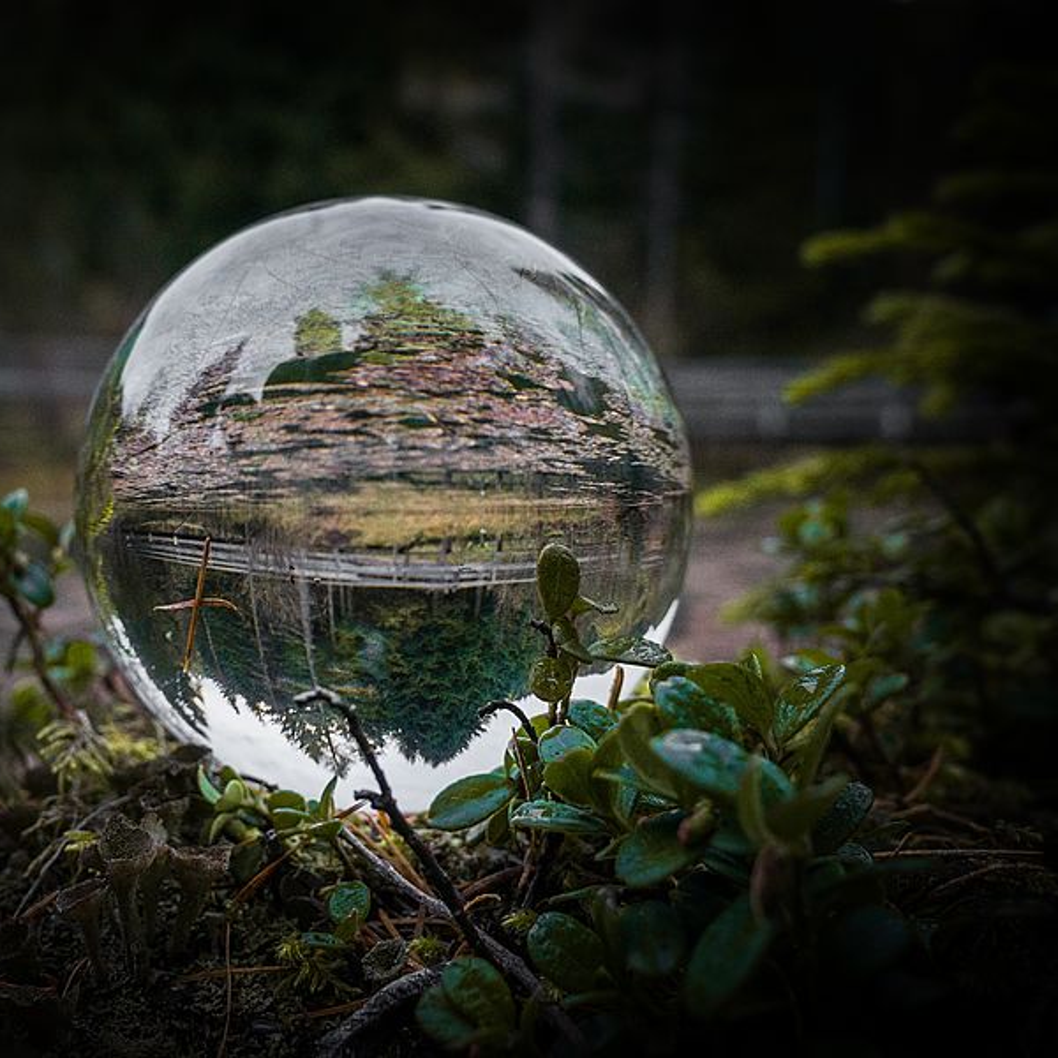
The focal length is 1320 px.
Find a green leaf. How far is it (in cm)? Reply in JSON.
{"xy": [716, 764], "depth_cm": 13.1}
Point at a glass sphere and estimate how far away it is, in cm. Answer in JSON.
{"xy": [374, 489], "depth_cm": 17.5}
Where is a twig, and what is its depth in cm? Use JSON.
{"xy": [434, 868], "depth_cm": 15.2}
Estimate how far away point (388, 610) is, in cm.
17.5
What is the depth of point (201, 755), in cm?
19.7
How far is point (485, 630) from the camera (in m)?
0.178
